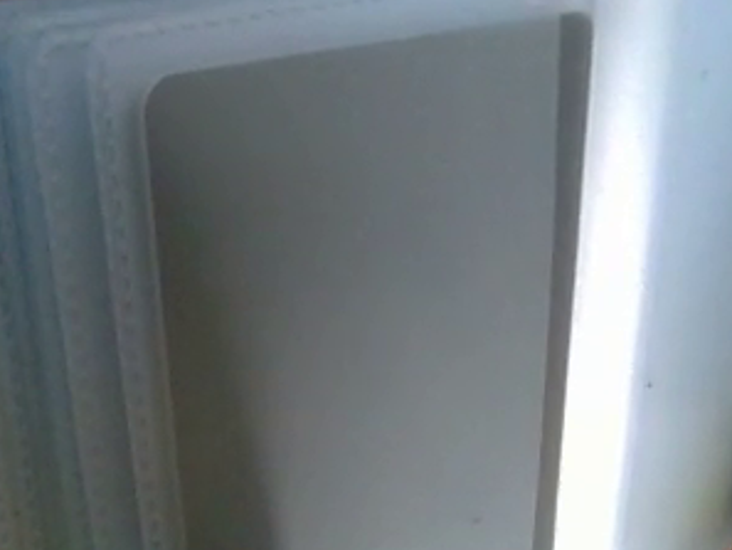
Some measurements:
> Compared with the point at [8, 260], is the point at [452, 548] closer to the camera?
No
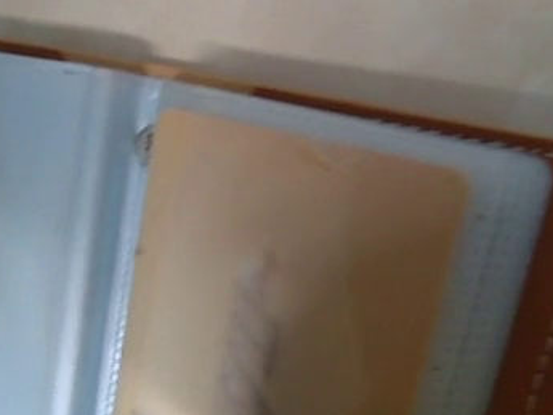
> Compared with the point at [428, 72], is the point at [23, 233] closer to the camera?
No
